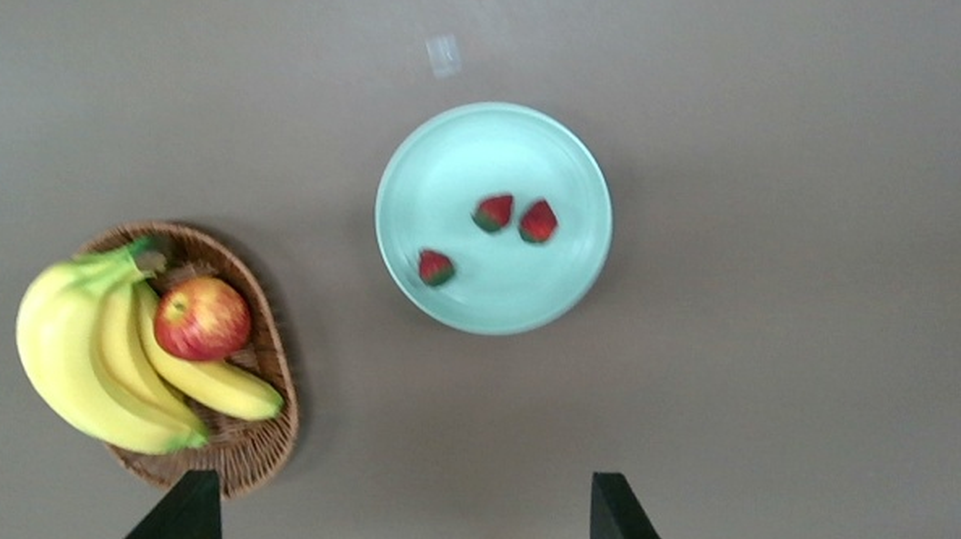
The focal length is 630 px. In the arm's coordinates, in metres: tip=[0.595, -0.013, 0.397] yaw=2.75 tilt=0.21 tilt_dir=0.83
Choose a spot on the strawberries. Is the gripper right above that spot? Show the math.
Strawberries: pixel (493, 212)
Going straight down, the gripper lands at: (467, 191)
Offset right in the picture ≈ 0.022 m
Offset up in the picture ≈ -0.014 m
Picture right, in the arm's axes = (cos(yaw), sin(yaw)) = (cos(2.75), sin(2.75)) = (-0.924, 0.382)
Picture up, in the arm's axes = (-sin(yaw), cos(yaw)) = (-0.382, -0.924)
Move = offset right × picture right + offset up × picture up = 0.022 × (-0.924, 0.382) + (-0.014) × (-0.382, -0.924) = (-0.015, 0.021) m
Target = tip + move = (0.595, -0.013) + (-0.015, 0.021) = (0.580, 0.008) m
Length of the move = √((-0.015)² + 0.021²) = 0.026 m
Lined up (within 0.02 m)? 0.026 ≥ 0.02, so no
